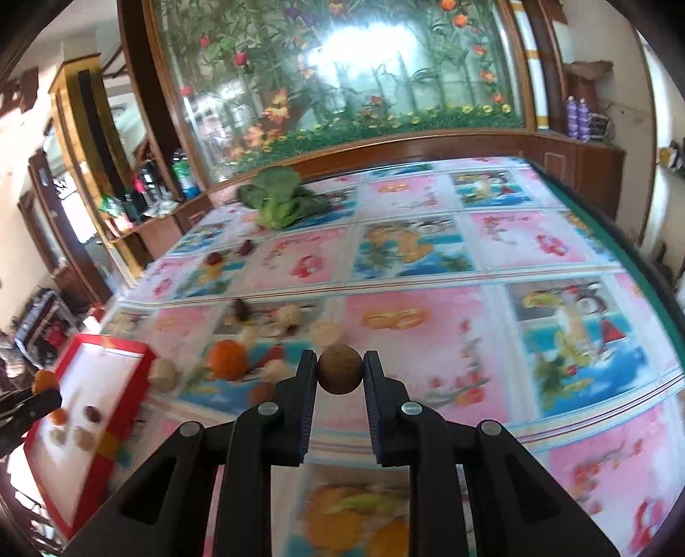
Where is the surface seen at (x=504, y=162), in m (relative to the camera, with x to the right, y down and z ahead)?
(0.324, -0.249, 0.399)

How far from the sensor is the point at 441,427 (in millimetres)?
63

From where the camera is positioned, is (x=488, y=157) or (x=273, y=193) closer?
(x=273, y=193)

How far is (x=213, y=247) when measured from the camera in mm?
461

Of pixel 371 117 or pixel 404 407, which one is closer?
pixel 404 407

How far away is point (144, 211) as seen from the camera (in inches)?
53.18

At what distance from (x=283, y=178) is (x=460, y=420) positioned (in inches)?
15.74

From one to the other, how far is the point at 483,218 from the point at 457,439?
31.4 centimetres

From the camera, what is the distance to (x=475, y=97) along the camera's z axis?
900 mm

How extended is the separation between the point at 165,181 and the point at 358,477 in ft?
6.487

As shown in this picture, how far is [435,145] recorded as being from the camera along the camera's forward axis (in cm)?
102.3

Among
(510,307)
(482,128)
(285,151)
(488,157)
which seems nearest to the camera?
(510,307)

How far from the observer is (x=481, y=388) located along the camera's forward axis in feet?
0.476

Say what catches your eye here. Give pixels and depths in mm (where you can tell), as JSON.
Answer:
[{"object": "colourful fruit-print cloth", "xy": [428, 309], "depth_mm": 211}, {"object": "tray", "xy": [141, 388], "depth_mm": 205}, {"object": "small round brown fruit", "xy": [339, 369], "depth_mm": 108}, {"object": "floral glass panel", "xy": [343, 86]}, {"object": "mandarin", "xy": [59, 416]}, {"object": "leafy green vegetable", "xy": [278, 202], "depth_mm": 401}]

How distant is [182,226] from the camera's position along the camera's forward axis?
4.416 feet

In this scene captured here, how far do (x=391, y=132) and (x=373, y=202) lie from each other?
0.911 m

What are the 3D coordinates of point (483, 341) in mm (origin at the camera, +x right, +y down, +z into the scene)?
(106, 38, 172)

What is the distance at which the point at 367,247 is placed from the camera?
310mm
